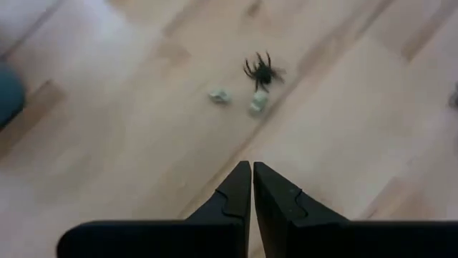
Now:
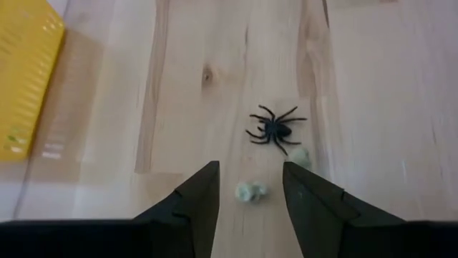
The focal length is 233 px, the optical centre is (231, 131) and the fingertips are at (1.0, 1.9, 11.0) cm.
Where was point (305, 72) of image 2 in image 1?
[311, 57]
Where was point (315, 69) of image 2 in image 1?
[319, 59]
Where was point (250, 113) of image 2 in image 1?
[257, 51]
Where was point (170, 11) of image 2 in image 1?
out of view
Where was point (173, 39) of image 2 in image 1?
out of view
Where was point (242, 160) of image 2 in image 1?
[229, 75]
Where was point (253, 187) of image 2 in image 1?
[221, 93]
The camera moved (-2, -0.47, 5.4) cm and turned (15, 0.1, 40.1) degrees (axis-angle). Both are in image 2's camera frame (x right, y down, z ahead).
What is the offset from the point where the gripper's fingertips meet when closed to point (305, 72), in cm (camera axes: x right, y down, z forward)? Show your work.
In image 1: (311, 57)
Lens distortion: small
Without the rotation = (311, 57) rotated by (-15, -0.1, -40.1) degrees = (263, 85)
Parallax in x = 263 − 305 = -42 px
Pixels from centre = 263 − 231 = 32 px
Depth = (focal length × move right − pixels from centre × move ahead) ÷ parallax = (233 × (-2) − 32 × 5.4) ÷ (-42) = (-466 − 172.8) ÷ (-42) = -638.8 ÷ (-42) = 15.2 cm
Right of the camera = (x − centre x) × depth ÷ focal length = (305 − 231) × 15.2 ÷ 233 = 4.8 cm
Down from the camera = (y − centre y) × depth ÷ focal length = (72 − 131) × 15.2 ÷ 233 = -3.8 cm
Offset = (right, down, depth) − fingertips = (4.8, -3.8, 15.2) − (1.0, 1.9, 11.0) = (3.8, -5.7, 4.2) cm
Would closing now pinch that exact spot? no
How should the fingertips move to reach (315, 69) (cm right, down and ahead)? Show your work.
In image 1: (319, 59)
Lens distortion: small
Without the rotation = (319, 59) rotated by (-15, -0.1, -40.1) degrees = (270, 81)
Parallax in x = 270 − 315 = -45 px
Pixels from centre = 270 − 231 = 39 px
Depth = (focal length × move right − pixels from centre × move ahead) ÷ parallax = (233 × (-2) − 39 × 5.4) ÷ (-45) = (-466 − 210.6) ÷ (-45) = -676.6 ÷ (-45) = 15.0 cm
Right of the camera = (x − centre x) × depth ÷ focal length = (315 − 231) × 15.0 ÷ 233 = 5.4 cm
Down from the camera = (y − centre y) × depth ÷ focal length = (69 − 131) × 15.0 ÷ 233 = -4.0 cm
Offset = (right, down, depth) − fingertips = (5.4, -4.0, 15.0) − (1.0, 1.9, 11.0) = (4.4, -5.9, 4.0) cm
Would closing now pinch that exact spot? no
